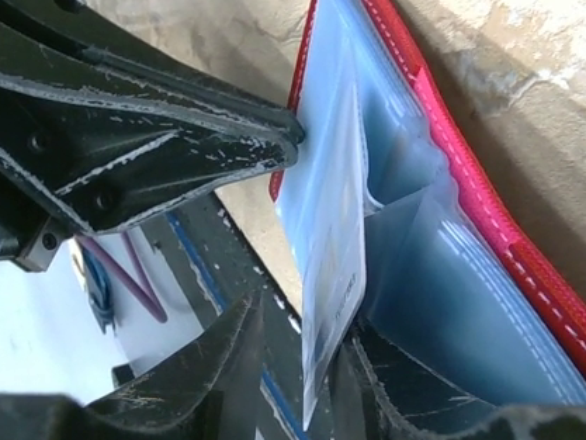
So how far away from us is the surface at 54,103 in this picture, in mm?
~167 mm

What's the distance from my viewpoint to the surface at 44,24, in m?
~0.159 m

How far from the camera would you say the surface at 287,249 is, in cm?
~23.1 cm

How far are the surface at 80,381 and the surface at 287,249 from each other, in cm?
~266.6 cm

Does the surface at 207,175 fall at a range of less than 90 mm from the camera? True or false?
false

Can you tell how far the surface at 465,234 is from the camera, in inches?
~4.2 in

